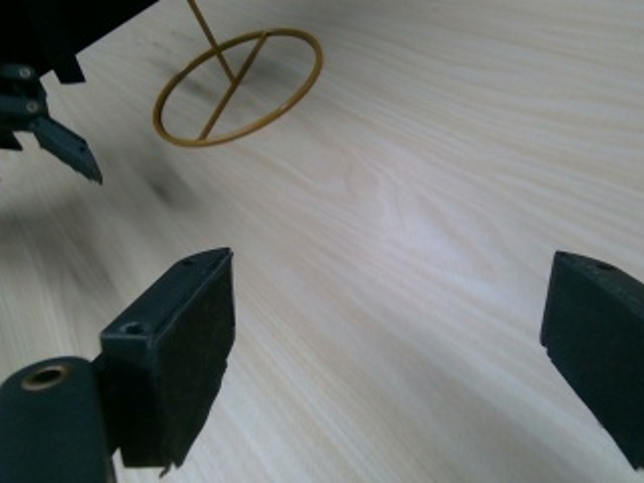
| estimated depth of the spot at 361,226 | 25 centimeters |
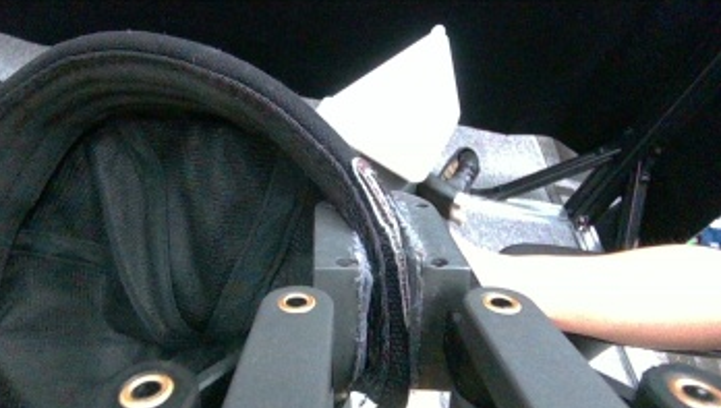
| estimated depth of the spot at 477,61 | 123 centimeters |
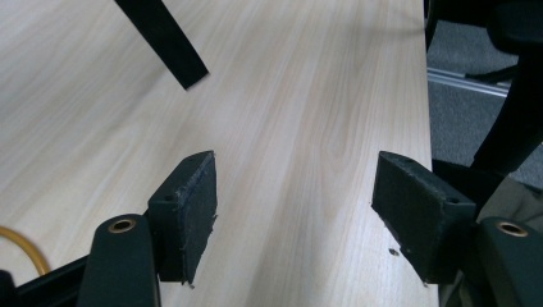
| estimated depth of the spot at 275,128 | 23 centimeters |
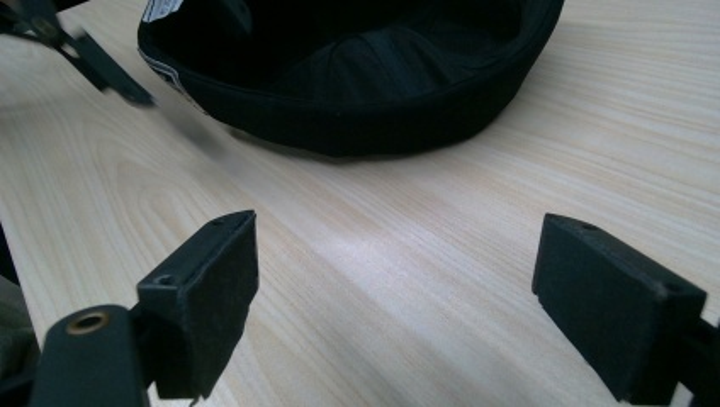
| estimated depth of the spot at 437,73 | 23 centimeters |
